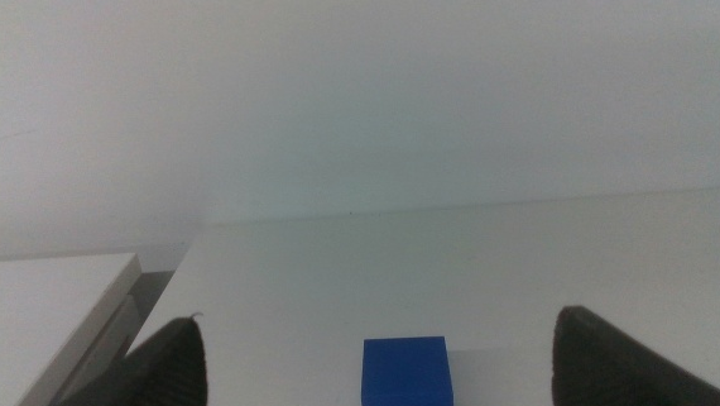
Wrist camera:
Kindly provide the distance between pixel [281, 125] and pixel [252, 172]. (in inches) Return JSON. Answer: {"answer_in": 2.5}
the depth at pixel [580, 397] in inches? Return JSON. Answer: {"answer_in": 4.1}
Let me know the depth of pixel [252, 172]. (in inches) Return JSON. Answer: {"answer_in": 24.8}
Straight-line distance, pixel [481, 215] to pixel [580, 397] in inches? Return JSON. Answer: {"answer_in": 20.5}
